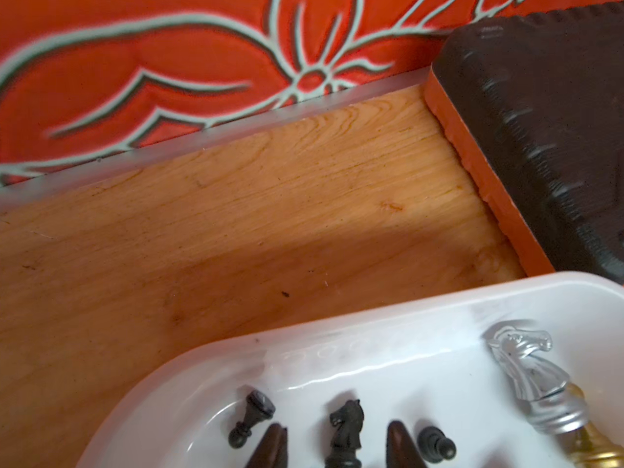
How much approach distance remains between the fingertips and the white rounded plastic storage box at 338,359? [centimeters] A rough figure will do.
6 cm
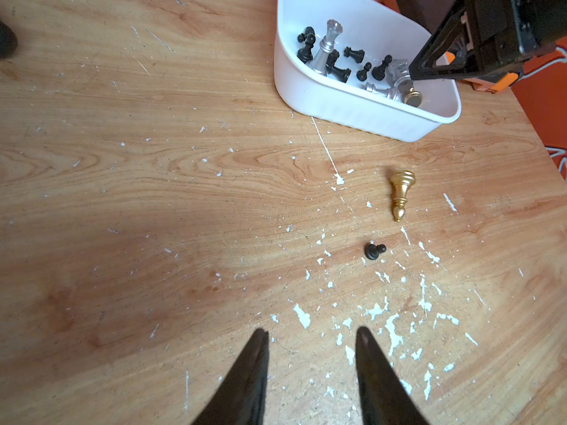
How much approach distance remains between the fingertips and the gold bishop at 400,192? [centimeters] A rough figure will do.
20 cm
